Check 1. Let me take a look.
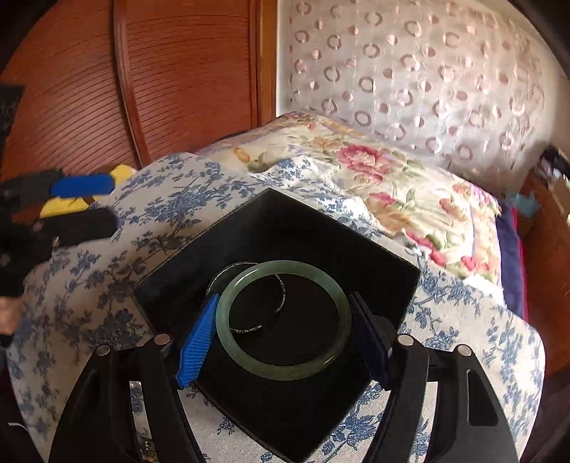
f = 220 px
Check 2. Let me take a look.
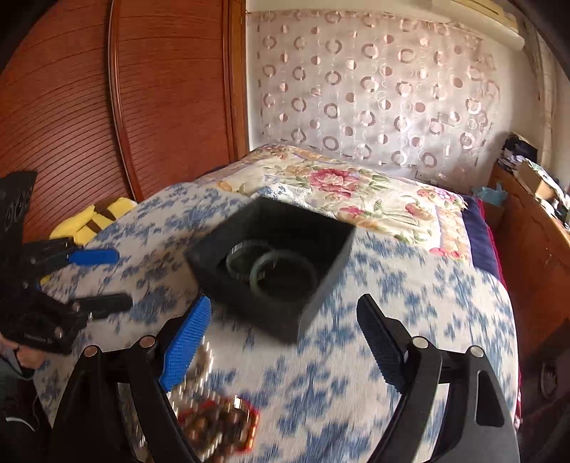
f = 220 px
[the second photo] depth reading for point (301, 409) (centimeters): 13.5
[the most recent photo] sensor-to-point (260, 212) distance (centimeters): 27.7
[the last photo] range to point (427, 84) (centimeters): 114.9
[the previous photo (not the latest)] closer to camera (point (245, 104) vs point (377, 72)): point (245, 104)
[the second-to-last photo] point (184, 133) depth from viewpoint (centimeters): 81.5
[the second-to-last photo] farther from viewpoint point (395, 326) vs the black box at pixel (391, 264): black box at pixel (391, 264)
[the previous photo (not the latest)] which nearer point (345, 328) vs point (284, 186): point (345, 328)
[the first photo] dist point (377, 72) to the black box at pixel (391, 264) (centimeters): 189.2
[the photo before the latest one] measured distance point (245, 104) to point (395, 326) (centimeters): 125.2
